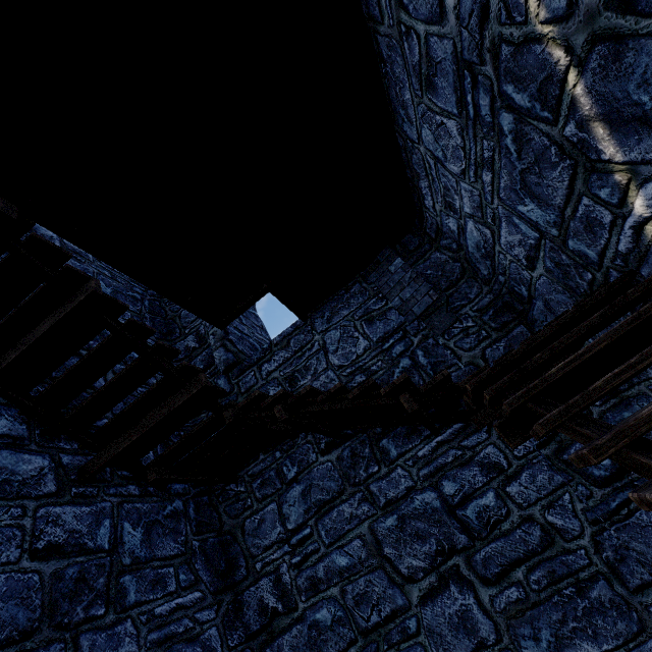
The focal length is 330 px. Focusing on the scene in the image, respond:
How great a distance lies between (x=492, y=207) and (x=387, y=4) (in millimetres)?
2244

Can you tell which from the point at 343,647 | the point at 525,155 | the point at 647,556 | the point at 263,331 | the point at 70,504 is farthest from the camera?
the point at 263,331

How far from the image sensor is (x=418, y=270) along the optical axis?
588 cm

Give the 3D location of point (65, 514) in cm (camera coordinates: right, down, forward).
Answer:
(-298, 216, 373)

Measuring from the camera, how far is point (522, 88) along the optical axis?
2418 mm

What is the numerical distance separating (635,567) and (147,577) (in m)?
5.49

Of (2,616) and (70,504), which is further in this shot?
(70,504)

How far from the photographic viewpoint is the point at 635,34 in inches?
65.2

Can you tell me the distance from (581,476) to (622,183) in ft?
10.9

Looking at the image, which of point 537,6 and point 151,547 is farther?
point 151,547

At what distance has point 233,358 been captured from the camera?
6695 mm

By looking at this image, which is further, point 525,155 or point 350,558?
point 350,558

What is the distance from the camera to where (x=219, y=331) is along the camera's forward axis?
276 inches

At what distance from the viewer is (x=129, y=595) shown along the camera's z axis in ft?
12.3

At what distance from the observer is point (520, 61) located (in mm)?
2295

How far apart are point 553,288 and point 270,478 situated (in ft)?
16.2

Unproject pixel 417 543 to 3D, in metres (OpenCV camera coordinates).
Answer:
(1.18, 2.83, 4.23)

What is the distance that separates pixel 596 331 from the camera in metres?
2.50

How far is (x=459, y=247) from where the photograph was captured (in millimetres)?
5301

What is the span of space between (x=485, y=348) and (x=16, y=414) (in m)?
6.26

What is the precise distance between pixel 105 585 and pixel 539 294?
20.2ft

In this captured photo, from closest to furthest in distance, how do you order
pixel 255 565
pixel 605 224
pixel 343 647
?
pixel 605 224 < pixel 343 647 < pixel 255 565

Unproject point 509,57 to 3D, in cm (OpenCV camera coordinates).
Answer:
(132, -193, 234)
